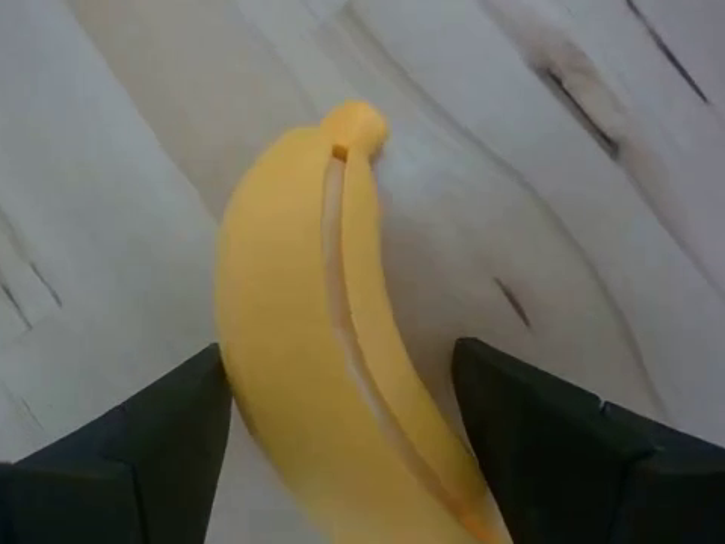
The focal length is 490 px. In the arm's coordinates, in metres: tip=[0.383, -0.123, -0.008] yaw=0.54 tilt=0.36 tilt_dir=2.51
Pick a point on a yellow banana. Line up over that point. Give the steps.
Yellow banana: at (311, 333)
Going straight down, the gripper lands at: (345, 358)
Error right in the image ~ -0.005 m
Error up in the image ~ 0.009 m
Image right, in the arm's axes = (cos(yaw), sin(yaw)) = (cos(0.54), sin(0.54)) = (0.858, 0.514)
Image up, in the arm's axes = (-sin(yaw), cos(yaw)) = (-0.514, 0.858)
Move = error right * image right + error up * image up = -0.005 * (0.858, 0.514) + 0.009 * (-0.514, 0.858) = (-0.009, 0.005) m
Target = tip + move = (0.383, -0.123) + (-0.009, 0.005) = (0.374, -0.118) m
Length of the move = sqrt((-0.009)**2 + 0.005**2) = 0.010 m
Lined up before the move (within 0.02 m)? 0.010 < 0.02, so yes
